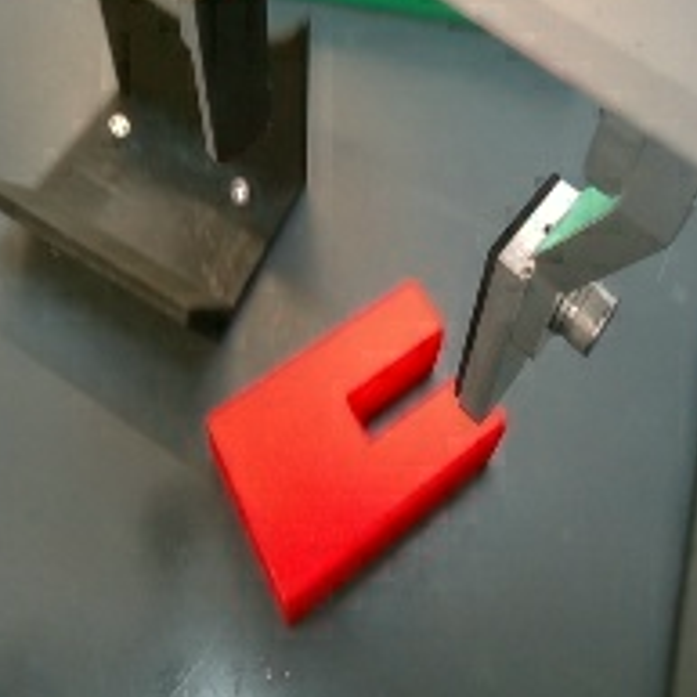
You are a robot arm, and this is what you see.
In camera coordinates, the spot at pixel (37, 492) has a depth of 9 in.
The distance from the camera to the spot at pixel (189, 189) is 11 in.
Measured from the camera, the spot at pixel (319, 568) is 8 in away.
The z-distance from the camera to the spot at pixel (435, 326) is 9 in.
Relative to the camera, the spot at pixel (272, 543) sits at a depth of 8 in.
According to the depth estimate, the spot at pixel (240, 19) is 6 in from the camera.
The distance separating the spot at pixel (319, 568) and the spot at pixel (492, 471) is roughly 3 in.
